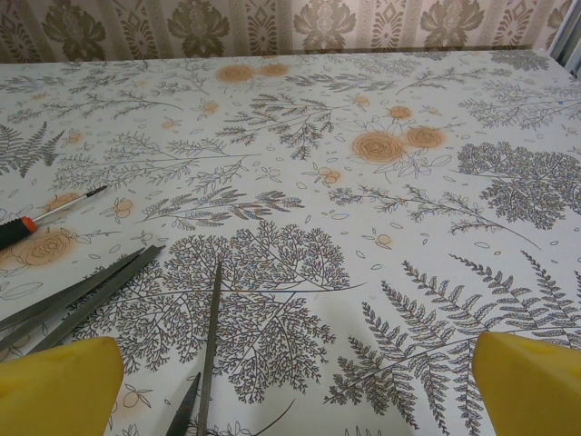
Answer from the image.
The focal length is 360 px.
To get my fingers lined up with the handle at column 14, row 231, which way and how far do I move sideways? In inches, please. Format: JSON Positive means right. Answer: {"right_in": -6.8}
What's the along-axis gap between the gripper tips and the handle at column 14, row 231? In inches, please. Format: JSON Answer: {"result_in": 5.0}
